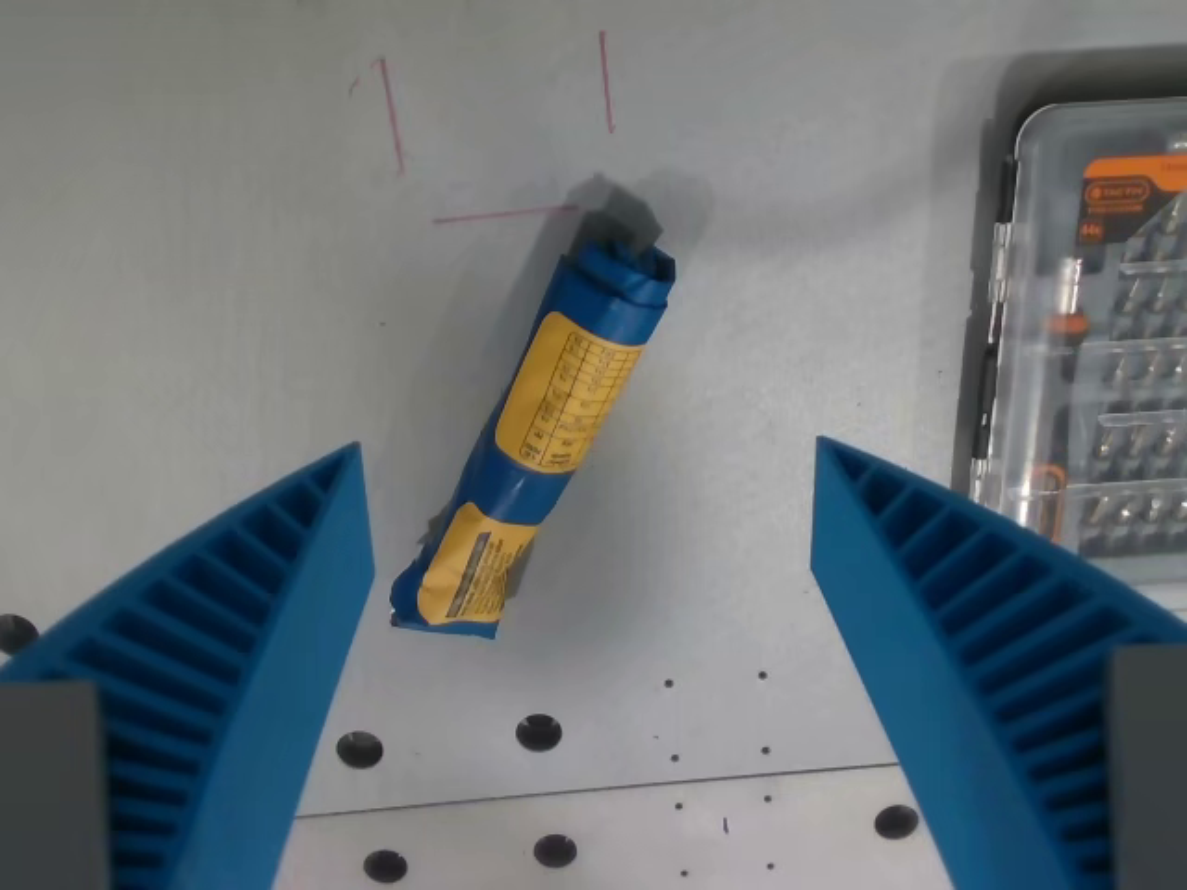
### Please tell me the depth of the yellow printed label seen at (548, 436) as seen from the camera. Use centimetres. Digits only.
34.7

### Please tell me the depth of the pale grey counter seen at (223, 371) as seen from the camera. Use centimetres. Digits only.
37.2

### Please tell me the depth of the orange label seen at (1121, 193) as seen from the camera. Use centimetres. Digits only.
34.3

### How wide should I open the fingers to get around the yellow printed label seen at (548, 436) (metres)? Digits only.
0.029

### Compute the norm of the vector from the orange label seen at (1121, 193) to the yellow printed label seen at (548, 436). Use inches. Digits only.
7.4

